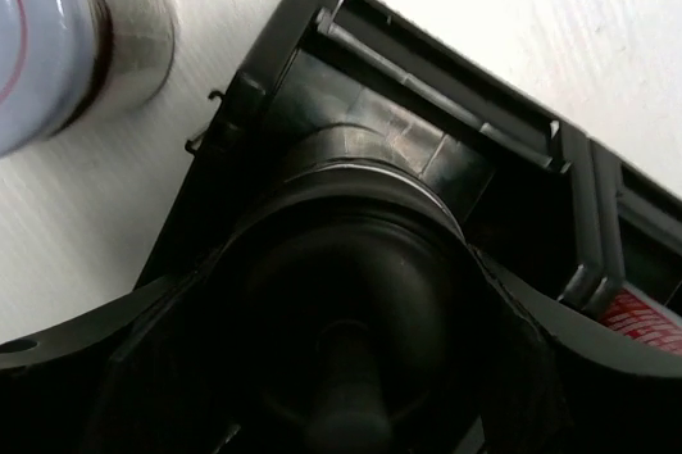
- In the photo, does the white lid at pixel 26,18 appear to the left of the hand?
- Yes.
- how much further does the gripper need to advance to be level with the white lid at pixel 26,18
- That'd be 0.5 cm.
